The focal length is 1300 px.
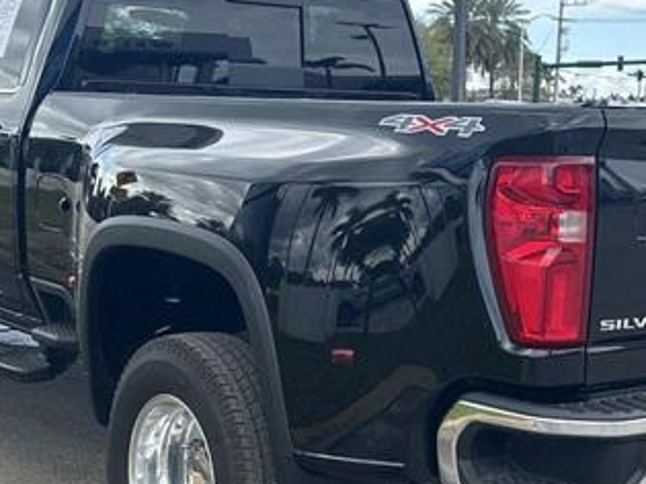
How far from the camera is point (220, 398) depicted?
11.6 ft

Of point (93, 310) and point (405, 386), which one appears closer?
point (405, 386)

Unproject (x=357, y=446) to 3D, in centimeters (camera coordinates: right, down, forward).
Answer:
(9, 51, 327)

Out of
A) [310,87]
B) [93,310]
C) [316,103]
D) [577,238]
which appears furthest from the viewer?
[310,87]

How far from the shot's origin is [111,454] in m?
4.08

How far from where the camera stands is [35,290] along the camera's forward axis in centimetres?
485

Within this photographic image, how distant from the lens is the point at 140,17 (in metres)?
5.10

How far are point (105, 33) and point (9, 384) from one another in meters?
2.48

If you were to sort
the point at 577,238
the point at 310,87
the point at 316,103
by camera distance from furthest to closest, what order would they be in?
the point at 310,87, the point at 316,103, the point at 577,238

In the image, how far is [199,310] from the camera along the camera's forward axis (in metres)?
4.28

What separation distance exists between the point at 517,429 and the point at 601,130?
2.31ft

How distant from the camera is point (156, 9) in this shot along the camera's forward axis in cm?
515

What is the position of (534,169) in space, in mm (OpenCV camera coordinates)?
(476, -164, 2927)

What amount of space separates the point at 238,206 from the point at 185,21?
1.88 metres

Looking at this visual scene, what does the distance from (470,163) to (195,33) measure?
250cm

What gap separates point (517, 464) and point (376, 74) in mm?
3101

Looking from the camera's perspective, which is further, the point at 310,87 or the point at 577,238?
the point at 310,87

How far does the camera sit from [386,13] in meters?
5.95

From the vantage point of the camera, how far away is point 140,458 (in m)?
4.02

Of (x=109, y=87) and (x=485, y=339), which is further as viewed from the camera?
(x=109, y=87)

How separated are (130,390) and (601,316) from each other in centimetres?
159

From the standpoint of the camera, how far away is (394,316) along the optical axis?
3.13 meters

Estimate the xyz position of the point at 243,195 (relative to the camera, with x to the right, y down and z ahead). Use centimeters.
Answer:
(-21, -12, 353)
